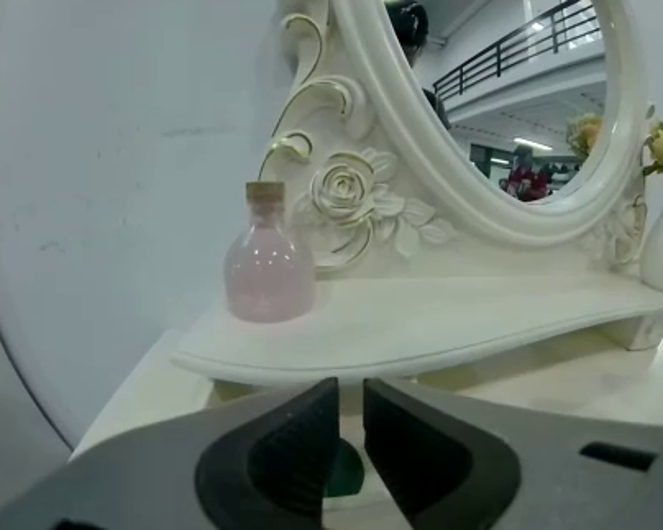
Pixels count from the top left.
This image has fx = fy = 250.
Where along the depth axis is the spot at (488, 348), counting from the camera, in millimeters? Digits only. 159
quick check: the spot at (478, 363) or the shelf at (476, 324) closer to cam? shelf at (476, 324)
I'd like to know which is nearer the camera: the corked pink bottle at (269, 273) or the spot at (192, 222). corked pink bottle at (269, 273)
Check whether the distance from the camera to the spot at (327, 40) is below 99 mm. No.
